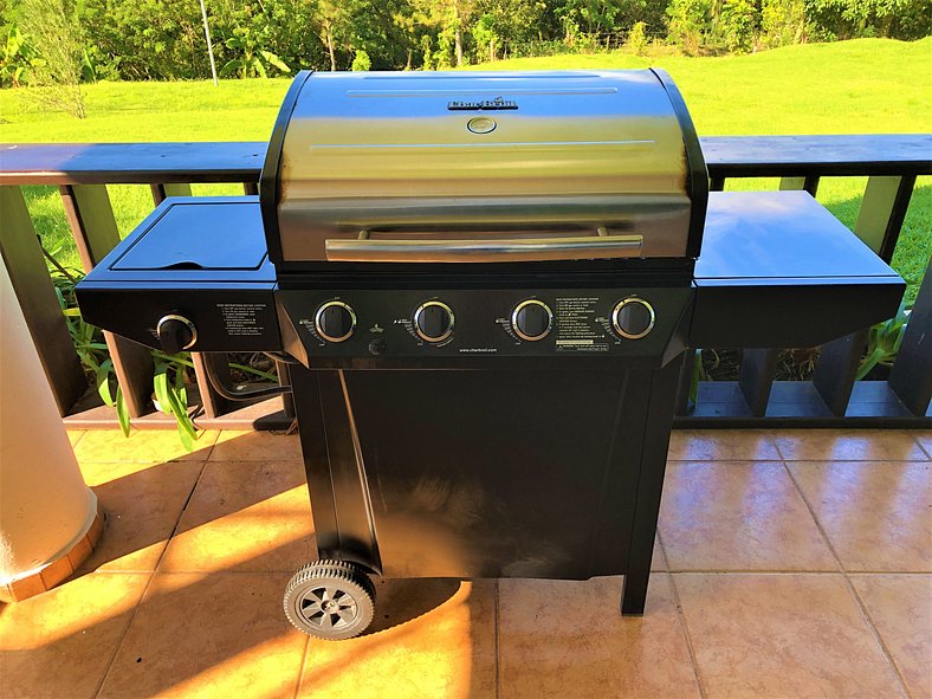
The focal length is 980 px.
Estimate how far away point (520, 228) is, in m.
1.453
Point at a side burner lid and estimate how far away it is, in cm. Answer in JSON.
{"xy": [195, 245], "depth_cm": 166.9}
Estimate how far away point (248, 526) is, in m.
2.288
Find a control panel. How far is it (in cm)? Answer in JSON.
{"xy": [485, 323], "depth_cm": 151.3}
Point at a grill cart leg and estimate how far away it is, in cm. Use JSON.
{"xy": [649, 487], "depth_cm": 177.6}
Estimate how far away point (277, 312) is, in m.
1.534
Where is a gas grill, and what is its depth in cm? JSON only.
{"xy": [480, 312], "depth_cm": 150.5}
